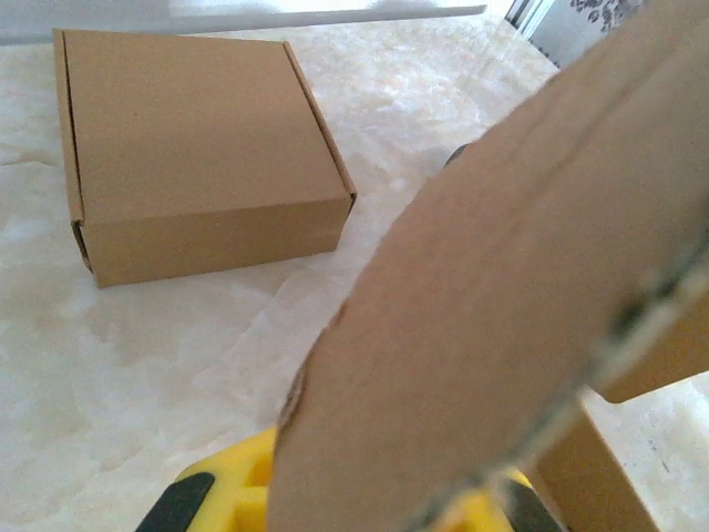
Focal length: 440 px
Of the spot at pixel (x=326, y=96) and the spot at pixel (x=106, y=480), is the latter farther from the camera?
No.
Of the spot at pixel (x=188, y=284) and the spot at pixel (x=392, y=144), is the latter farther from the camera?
Yes.
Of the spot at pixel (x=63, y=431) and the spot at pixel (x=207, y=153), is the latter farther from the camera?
Yes.
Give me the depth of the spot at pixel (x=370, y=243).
12 inches.
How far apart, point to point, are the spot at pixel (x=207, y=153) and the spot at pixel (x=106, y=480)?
7 inches.
